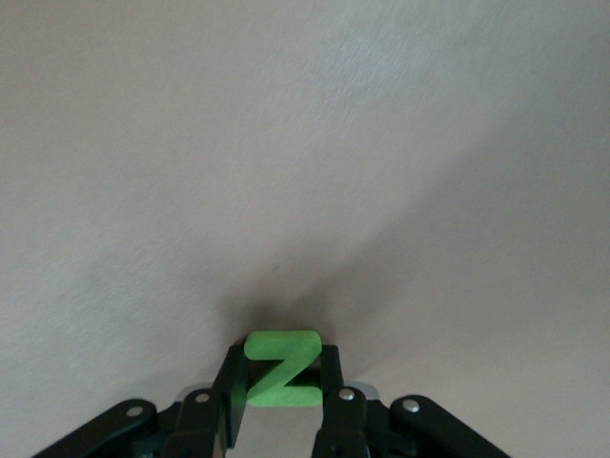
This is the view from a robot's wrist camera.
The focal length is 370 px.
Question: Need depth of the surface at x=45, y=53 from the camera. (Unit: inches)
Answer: Approximately 6 in.

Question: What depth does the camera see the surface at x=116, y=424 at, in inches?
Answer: I'd say 4 in.

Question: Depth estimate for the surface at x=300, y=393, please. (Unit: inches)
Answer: Somewhere near 6 in.

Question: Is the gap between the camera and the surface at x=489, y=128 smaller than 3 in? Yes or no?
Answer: no

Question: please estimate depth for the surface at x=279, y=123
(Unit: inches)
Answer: Maybe 6 in.

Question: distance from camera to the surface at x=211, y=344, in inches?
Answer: The depth is 6 in.

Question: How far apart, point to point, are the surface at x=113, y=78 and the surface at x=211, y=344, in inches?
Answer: It's about 5 in.

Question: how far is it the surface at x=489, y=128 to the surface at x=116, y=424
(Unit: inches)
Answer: That's roughly 7 in.

